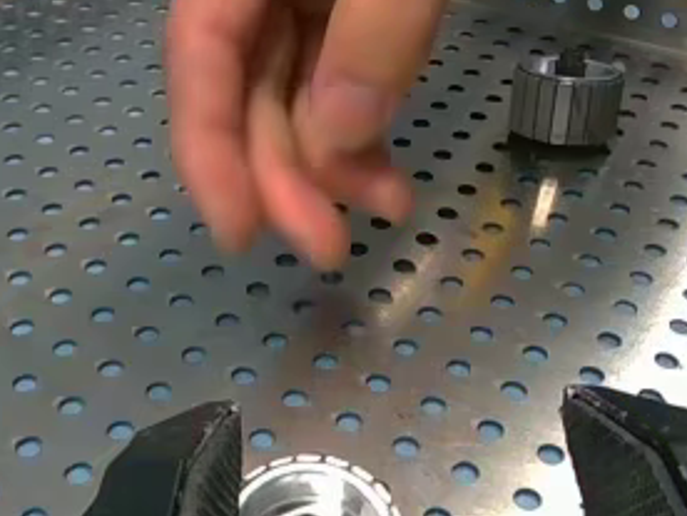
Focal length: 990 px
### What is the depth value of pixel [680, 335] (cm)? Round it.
26 cm

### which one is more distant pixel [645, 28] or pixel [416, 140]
pixel [645, 28]

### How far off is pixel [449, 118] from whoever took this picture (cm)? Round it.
35 cm

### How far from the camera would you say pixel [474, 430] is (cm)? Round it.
23 cm

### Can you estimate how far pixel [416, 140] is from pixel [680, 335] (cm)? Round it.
11 cm

